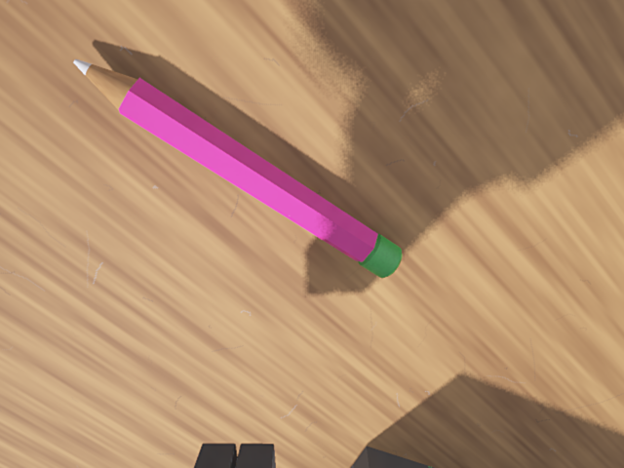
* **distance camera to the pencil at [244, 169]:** 12.5 centimetres
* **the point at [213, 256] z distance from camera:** 14.6 centimetres
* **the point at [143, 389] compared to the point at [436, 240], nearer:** the point at [436, 240]
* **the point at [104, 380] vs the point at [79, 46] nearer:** the point at [79, 46]
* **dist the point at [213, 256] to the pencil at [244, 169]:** 3.3 centimetres
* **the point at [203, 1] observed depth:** 11.7 centimetres
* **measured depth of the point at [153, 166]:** 13.4 centimetres
